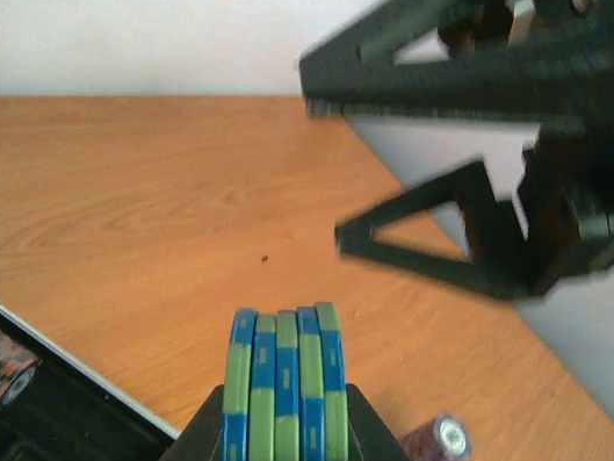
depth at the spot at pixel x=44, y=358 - 29.6 cm
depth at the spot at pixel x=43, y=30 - 45.1 cm
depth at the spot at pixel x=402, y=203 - 20.4 cm
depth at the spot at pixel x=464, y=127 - 76.1 cm
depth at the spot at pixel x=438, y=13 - 11.7 cm
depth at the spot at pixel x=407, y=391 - 47.9 cm
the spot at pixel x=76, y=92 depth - 52.7 cm
